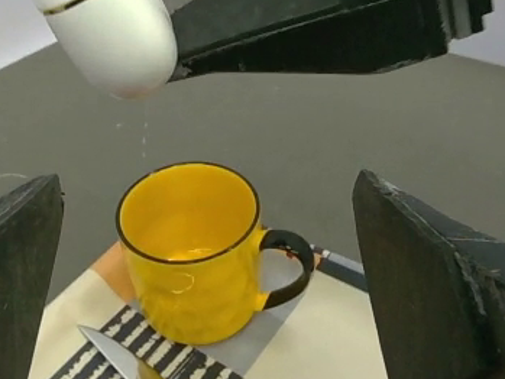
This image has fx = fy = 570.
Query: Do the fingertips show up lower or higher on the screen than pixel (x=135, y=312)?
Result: higher
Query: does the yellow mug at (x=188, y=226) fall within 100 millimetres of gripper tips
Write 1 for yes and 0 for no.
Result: 0
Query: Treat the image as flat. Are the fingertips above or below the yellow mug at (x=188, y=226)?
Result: above
